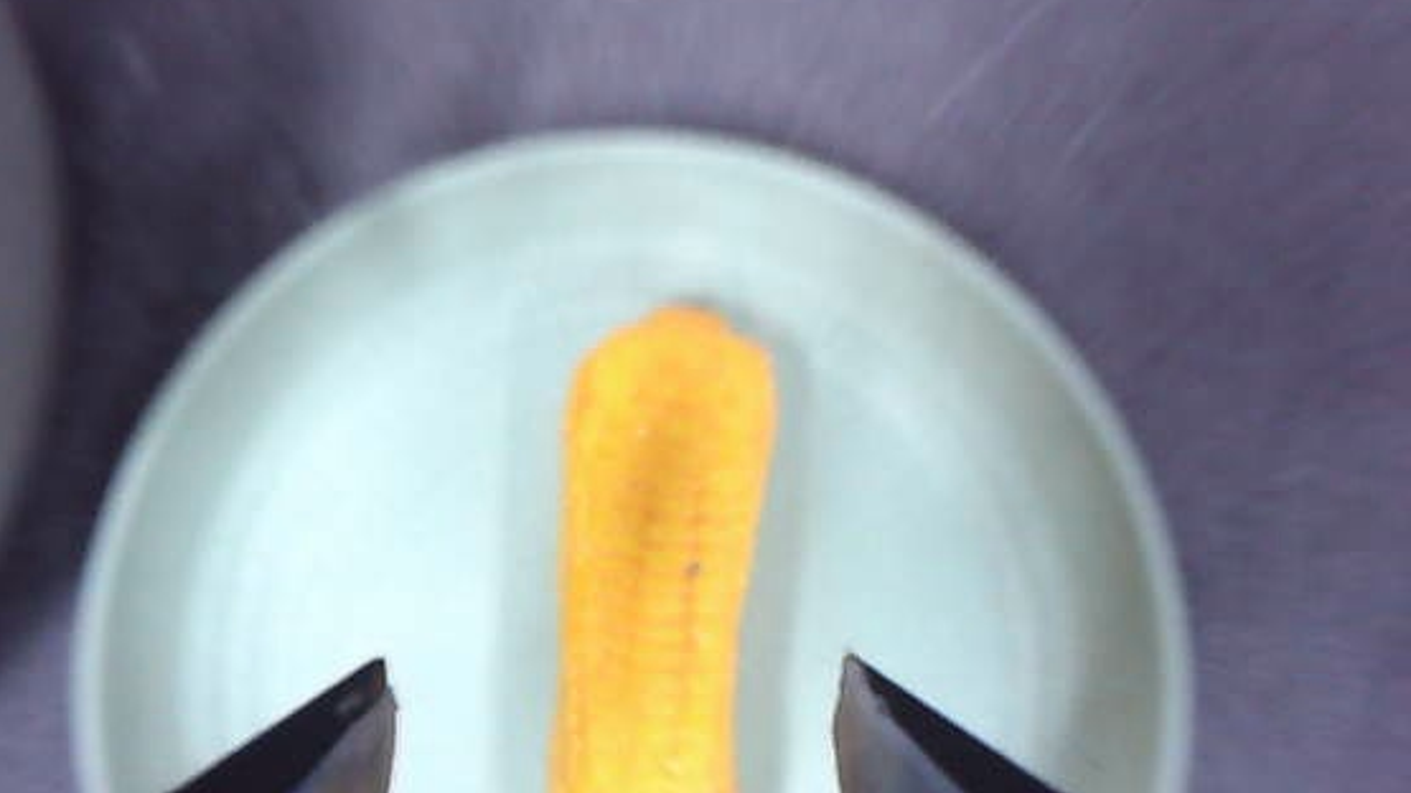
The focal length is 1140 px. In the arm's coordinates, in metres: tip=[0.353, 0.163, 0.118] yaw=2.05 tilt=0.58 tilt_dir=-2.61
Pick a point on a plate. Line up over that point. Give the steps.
Plate: pixel (334, 496)
Where the gripper would land: (624, 696)
Offset right in the image ≈ -0.061 m
Offset up in the image ≈ 0.039 m
Image right, in the arm's axes = (cos(yaw), sin(yaw)) = (cos(2.05), sin(2.05)) = (-0.461, 0.887)
Image up, in the arm's axes = (-sin(yaw), cos(yaw)) = (-0.887, -0.461)
Move = offset right × image right + offset up × image up = -0.061 × (-0.461, 0.887) + 0.039 × (-0.887, -0.461) = (-0.006, -0.072) m
New position = tip + move = (0.353, 0.163) + (-0.006, -0.072) = (0.347, 0.091) m
Distance to move = √((-0.006)² + (-0.072)²) = 0.072 m
Lined up to begin with (within 0.02 m)? 0.072 ≥ 0.02, so no
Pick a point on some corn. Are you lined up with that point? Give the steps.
Corn: pixel (667, 438)
Where the gripper would land: (624, 696)
Offset right in the image ≈ 0.007 m
Offset up in the image ≈ 0.044 m
Image right, in the arm's axes = (cos(yaw), sin(yaw)) = (cos(2.05), sin(2.05)) = (-0.461, 0.887)
Image up, in the arm's axes = (-sin(yaw), cos(yaw)) = (-0.887, -0.461)
Move = offset right × image right + offset up × image up = 0.007 × (-0.461, 0.887) + 0.044 × (-0.887, -0.461) = (-0.042, -0.014) m
New position = tip + move = (0.353, 0.163) + (-0.042, -0.014) = (0.311, 0.149) m
Distance to move = √((-0.042)² + (-0.014)²) = 0.044 m
Lined up (within 0.02 m)? 0.044 ≥ 0.02, so no
